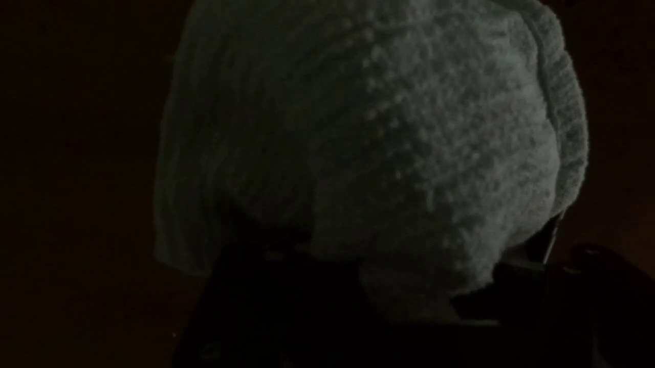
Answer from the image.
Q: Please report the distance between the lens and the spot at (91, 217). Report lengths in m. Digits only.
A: 0.290
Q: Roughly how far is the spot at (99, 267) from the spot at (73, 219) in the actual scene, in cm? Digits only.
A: 4.9
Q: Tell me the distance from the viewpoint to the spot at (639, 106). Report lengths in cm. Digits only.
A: 24.7
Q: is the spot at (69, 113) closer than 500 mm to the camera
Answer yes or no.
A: Yes
